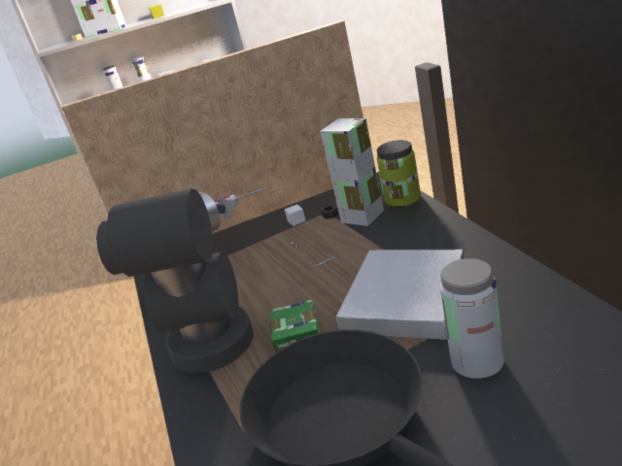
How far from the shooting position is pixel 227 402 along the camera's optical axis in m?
0.86

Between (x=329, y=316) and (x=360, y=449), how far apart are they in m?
0.29

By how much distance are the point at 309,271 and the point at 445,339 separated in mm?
333

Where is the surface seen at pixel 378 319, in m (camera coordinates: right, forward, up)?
(0.101, 0.894, -0.131)

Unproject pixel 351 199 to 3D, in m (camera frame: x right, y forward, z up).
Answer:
(0.082, 1.214, 0.068)

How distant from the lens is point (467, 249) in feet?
3.50

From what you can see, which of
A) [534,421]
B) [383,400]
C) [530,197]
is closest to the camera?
[534,421]

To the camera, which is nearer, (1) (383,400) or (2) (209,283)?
(1) (383,400)

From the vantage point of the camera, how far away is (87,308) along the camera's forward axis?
8.902ft

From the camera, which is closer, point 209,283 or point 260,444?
point 260,444

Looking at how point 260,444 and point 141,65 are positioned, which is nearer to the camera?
point 260,444

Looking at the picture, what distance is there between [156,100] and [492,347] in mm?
909

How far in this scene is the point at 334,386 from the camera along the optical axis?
830 mm

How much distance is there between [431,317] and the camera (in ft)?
2.84

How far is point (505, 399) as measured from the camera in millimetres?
749

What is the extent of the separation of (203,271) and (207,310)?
5.8cm

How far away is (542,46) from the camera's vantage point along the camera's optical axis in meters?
1.11

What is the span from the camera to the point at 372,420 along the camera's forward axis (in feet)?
2.50

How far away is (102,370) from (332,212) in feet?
4.63

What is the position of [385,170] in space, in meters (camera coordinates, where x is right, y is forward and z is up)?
(0.154, 1.233, 0.130)

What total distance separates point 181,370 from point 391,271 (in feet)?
1.24

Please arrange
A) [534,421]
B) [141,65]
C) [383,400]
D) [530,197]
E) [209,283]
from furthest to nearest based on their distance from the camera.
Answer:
[141,65], [530,197], [209,283], [383,400], [534,421]

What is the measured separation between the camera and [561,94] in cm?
111.0
